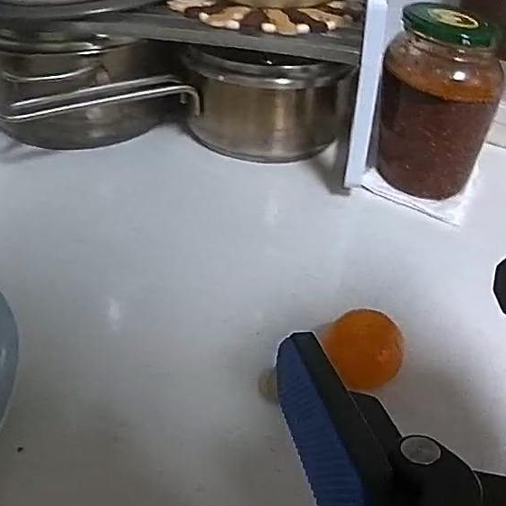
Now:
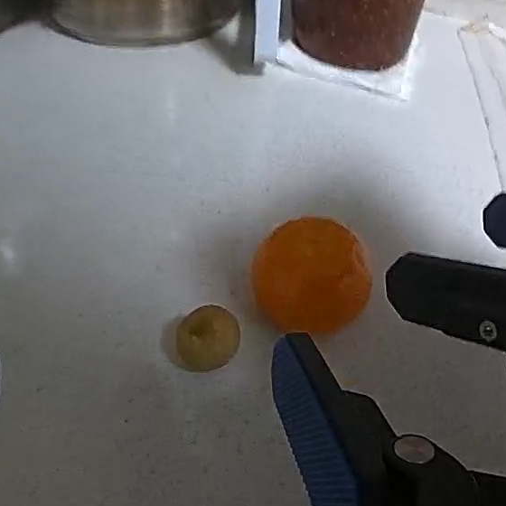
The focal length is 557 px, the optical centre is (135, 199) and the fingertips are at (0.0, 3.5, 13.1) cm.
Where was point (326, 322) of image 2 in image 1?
[365, 382]
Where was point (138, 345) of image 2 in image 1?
[216, 401]
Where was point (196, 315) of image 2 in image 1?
[266, 378]
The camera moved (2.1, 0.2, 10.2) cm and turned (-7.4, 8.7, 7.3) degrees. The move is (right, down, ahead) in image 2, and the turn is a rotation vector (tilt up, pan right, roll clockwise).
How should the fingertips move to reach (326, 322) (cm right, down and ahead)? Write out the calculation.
In image 1: (365, 382)
Lens distortion: too large to triangulate
Estimated depth ≈ 19.2 cm
Right of the camera ≈ 7.0 cm
Down from the camera ≈ 4.5 cm
From the fingertips = (right, down, depth) − fingertips = (7.0, 4.5, 19.2) − (0.0, 3.5, 13.1) = (7.0, 1.0, 6.1) cm
Between the fingers? no
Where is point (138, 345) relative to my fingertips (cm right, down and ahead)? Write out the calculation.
In image 1: (216, 401)
Lens distortion: too large to triangulate
Estimated depth ≈ 20.9 cm
Right of the camera = (x − centre x) × depth / focal length = (138 − 135) × 20.9 / 557 = 0.1 cm
Down from the camera = (y − centre y) × depth / focal length = (345 − 199) × 20.9 / 557 = 5.5 cm
From the fingertips = (right, down, depth) − fingertips = (0.1, 5.5, 20.9) − (0.0, 3.5, 13.1) = (0.1, 2.0, 7.8) cm
Between the fingers? no
